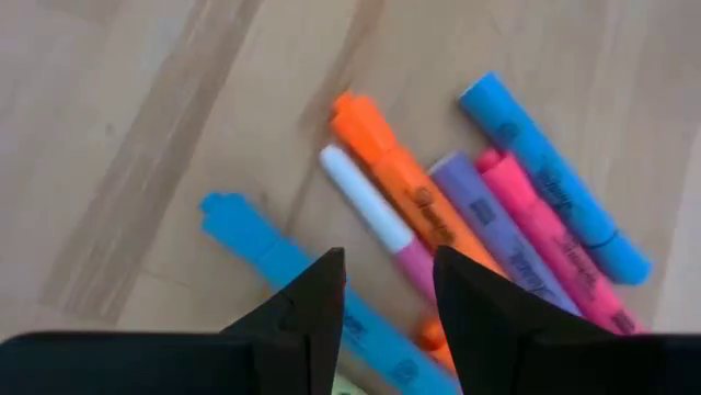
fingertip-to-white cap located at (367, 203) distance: 3.1 centimetres
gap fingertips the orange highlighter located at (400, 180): 3.7 centimetres
